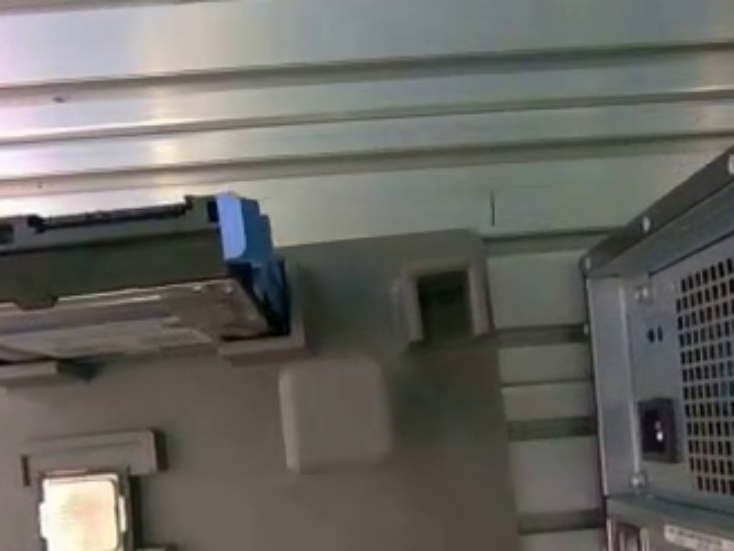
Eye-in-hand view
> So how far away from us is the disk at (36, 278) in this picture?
8.8 in
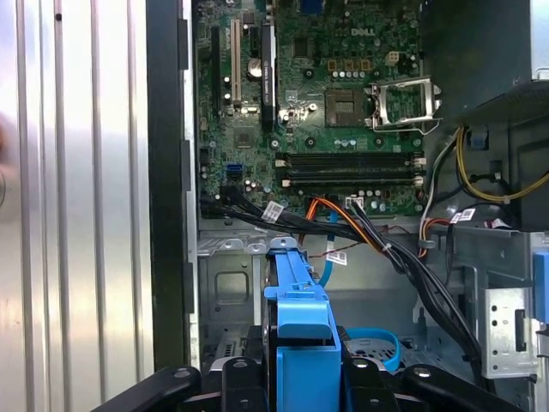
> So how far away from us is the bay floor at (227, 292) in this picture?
14.9 in
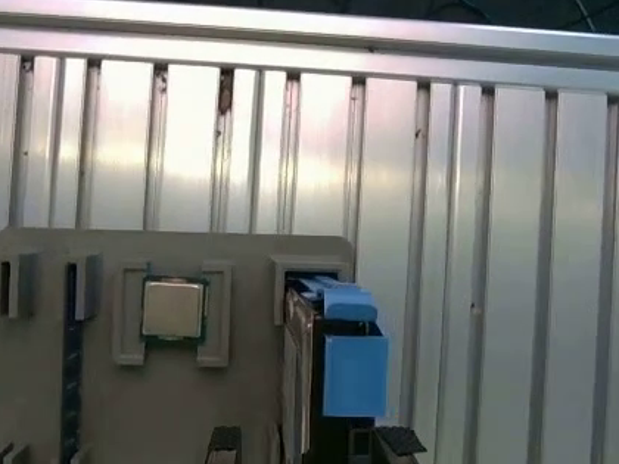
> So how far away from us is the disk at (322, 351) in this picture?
7.6 in
